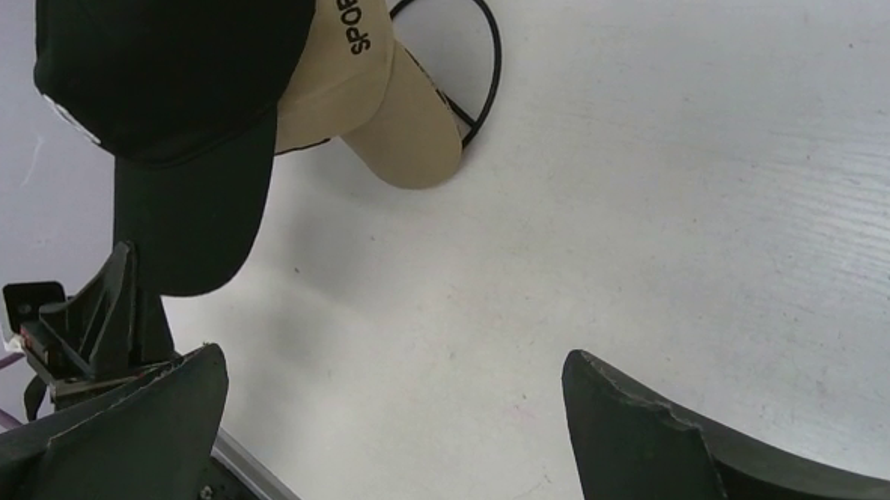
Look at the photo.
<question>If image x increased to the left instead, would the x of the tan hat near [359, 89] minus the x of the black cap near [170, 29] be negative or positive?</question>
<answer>negative</answer>
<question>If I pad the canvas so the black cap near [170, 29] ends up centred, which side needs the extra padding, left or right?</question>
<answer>left</answer>
